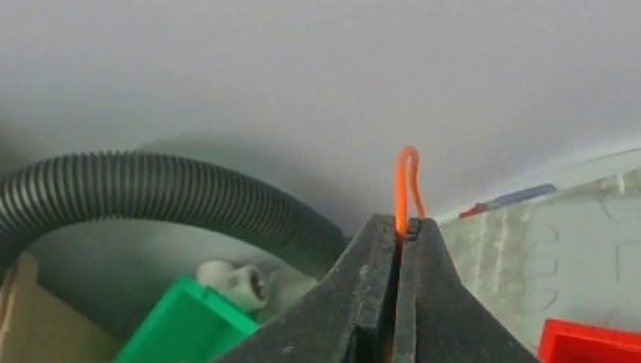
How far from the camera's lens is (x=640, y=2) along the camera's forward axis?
486 millimetres

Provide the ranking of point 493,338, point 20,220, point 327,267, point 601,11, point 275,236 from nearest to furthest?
point 493,338 → point 601,11 → point 20,220 → point 275,236 → point 327,267

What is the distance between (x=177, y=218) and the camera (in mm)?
559

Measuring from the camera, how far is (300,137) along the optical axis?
0.592 m

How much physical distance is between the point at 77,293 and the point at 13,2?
304 mm

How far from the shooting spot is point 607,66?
1.761 ft

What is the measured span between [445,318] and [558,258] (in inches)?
19.28

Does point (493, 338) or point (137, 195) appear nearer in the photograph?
point (493, 338)

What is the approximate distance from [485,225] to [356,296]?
0.565m

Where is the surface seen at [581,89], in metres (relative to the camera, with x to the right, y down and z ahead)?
(0.192, -0.067, 0.556)

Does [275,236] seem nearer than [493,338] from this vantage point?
No

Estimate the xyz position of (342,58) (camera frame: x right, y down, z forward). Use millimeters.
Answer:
(16, -82, 526)

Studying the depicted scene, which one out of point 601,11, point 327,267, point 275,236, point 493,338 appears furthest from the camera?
point 327,267

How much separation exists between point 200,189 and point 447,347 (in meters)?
0.479

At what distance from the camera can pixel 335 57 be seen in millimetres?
525

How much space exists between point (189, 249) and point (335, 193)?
0.468 ft

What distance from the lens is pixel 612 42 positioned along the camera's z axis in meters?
0.516

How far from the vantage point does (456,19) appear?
49.8 centimetres

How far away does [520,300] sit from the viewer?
1.975 ft

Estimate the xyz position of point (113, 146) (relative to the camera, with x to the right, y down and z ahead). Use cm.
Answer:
(-14.6, -2.7, 59.4)

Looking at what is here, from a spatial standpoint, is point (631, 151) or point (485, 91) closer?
point (485, 91)

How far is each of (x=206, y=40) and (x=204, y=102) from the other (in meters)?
0.060

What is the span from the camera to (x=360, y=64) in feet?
1.740
